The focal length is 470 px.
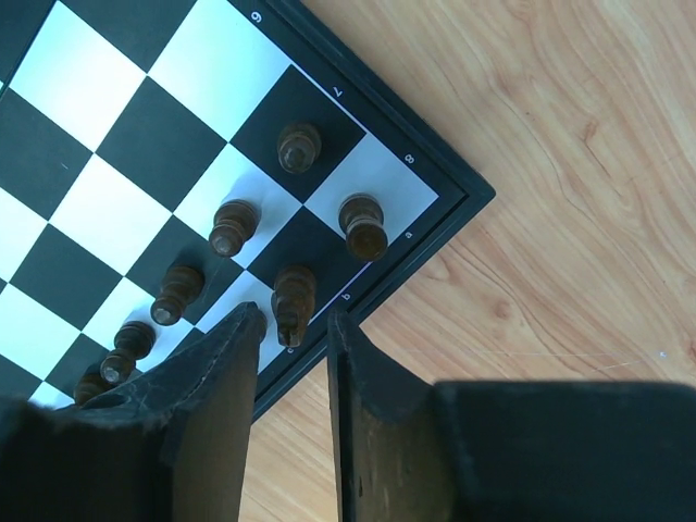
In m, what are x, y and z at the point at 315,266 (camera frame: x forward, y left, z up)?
(0.186, 0.013, -0.002)

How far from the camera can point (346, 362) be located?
0.094 meters

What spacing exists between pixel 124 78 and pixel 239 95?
40 millimetres

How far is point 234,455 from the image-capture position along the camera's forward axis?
0.346 feet

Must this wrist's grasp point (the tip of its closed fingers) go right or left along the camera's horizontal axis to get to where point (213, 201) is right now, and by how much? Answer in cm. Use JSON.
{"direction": "left", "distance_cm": 3.3}

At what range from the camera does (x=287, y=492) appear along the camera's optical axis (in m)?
0.264

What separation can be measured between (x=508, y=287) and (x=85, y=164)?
0.183 metres

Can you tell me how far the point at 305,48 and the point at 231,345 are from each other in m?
0.103

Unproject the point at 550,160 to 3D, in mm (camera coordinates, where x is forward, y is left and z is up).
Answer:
(194, -81, 41)

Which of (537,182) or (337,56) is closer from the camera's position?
(337,56)

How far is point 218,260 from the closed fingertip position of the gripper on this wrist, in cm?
5.1

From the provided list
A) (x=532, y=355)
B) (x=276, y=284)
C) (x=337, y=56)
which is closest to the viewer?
(x=337, y=56)

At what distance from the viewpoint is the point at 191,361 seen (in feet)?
0.309

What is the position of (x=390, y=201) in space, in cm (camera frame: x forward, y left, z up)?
(17.7, -1.6, 2.2)

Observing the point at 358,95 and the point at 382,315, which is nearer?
the point at 358,95

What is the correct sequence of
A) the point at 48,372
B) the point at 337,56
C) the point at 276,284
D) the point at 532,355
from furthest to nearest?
the point at 532,355 → the point at 48,372 → the point at 276,284 → the point at 337,56

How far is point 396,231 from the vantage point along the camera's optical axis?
0.596 feet

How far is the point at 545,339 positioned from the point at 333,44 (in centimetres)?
16.5

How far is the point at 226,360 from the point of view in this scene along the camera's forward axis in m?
0.097

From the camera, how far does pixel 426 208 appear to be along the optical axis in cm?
17.9

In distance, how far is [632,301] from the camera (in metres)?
0.223

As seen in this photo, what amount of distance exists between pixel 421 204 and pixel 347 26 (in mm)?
71

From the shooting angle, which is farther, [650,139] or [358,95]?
[650,139]

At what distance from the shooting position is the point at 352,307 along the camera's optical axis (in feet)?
0.636

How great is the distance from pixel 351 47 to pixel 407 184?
55 millimetres

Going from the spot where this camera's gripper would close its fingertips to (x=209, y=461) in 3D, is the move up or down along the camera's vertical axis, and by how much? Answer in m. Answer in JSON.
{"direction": "down", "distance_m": 0.018}

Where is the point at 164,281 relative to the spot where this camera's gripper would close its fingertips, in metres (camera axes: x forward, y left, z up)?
(0.029, 0.053, 0.009)
